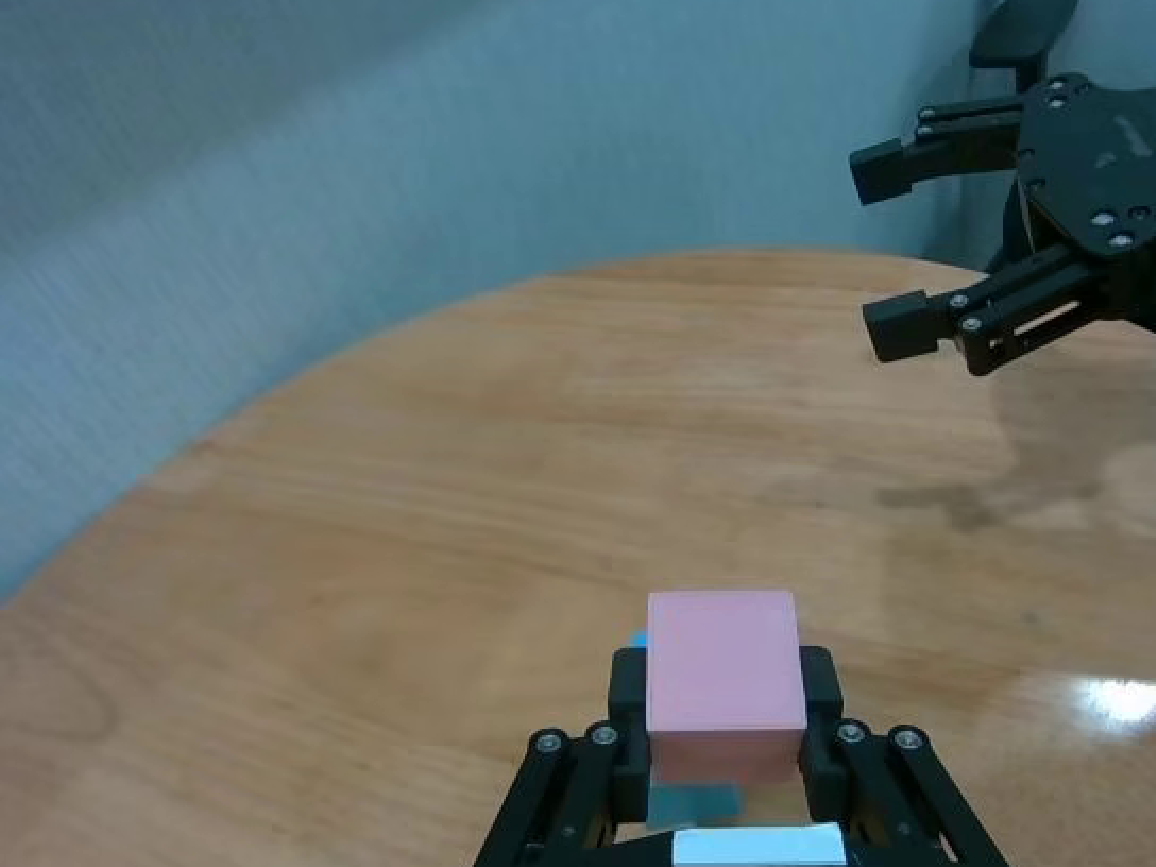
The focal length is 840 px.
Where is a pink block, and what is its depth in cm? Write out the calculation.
Pixel: (725, 672)
Edges: (725, 591), (725, 783)
Apparent size = 783 - 591 = 192 px
Actual size: about 3.8 cm
Depth = focal length * actual size / apparent size = 840 * 3.8 / 192 = 16.6 cm
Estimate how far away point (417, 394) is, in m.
0.433
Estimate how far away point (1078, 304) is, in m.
0.229
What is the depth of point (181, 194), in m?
0.403
